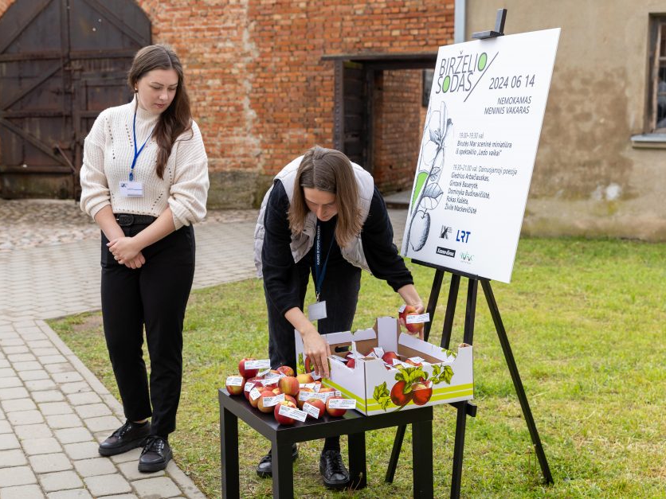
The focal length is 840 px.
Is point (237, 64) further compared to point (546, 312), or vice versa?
point (237, 64)

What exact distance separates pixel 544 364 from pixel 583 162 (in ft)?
19.3

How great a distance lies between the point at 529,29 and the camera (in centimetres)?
1076

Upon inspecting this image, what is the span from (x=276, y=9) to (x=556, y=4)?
4.54 m

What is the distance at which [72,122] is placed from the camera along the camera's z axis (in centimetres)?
1470

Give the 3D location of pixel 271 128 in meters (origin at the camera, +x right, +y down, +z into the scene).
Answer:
(-1.00, -1.96, 13.54)

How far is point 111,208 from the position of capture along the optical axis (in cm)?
404

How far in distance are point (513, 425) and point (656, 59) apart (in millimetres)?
7470

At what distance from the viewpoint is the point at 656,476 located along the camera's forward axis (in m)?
3.98

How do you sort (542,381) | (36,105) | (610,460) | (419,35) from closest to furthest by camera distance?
(610,460)
(542,381)
(419,35)
(36,105)

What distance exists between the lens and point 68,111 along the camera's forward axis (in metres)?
14.7

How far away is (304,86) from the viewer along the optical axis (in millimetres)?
13245

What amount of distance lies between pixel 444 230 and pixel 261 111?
1007cm

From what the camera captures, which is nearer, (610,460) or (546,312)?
(610,460)

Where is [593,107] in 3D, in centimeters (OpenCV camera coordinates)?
(334, -182, 1076)

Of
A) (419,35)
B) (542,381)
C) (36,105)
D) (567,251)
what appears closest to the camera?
(542,381)

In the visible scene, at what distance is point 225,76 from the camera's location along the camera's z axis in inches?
535

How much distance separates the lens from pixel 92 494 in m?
3.83

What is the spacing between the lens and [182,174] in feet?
13.2

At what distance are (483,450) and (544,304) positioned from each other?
342 cm

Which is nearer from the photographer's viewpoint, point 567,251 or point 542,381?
point 542,381

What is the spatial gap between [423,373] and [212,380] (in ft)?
8.53

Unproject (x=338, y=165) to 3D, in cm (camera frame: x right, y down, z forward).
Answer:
(2, -33, 323)
